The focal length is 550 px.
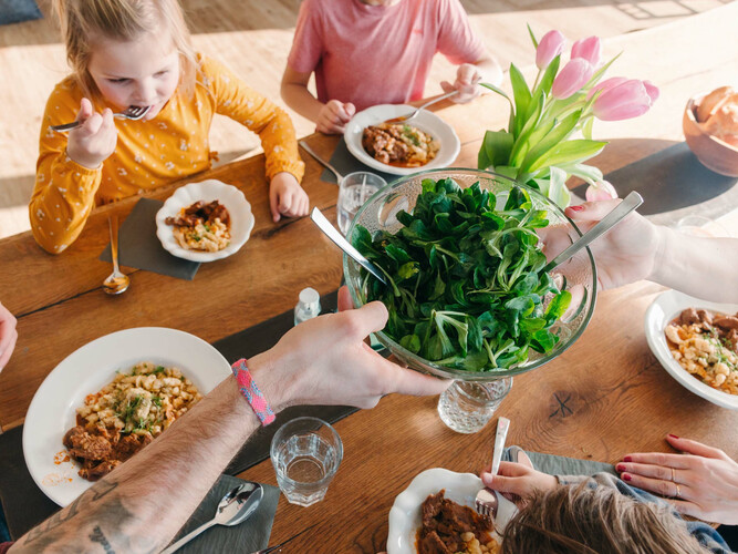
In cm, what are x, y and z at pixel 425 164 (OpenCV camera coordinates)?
(15, -30, 148)

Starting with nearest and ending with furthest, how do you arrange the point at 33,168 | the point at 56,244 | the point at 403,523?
the point at 403,523 < the point at 56,244 < the point at 33,168

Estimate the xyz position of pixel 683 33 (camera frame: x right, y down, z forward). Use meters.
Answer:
(1.18, -0.91, 2.04)

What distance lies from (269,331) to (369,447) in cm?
32

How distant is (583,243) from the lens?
80cm

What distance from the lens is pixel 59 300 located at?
114 cm

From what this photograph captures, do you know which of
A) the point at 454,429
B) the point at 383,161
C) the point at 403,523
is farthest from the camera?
the point at 383,161

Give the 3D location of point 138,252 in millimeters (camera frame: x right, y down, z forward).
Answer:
(-513, -55, 1236)

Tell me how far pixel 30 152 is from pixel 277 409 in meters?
2.70

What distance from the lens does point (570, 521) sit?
2.13 ft

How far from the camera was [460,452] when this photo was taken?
987 millimetres

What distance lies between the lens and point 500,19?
4126mm

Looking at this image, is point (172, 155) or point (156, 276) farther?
point (172, 155)

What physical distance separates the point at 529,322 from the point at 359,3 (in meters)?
1.42

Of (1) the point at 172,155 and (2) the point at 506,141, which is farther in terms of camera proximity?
(1) the point at 172,155

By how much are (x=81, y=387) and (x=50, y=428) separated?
0.08m

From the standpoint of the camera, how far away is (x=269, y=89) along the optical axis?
3274 millimetres

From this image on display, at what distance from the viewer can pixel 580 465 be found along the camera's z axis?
974mm

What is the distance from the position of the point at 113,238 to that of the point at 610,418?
1115 millimetres

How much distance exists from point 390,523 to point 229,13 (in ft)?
13.0

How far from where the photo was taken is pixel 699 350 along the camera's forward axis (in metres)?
1.14

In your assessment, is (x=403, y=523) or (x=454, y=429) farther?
(x=454, y=429)

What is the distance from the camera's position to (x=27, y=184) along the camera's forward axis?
2.69m
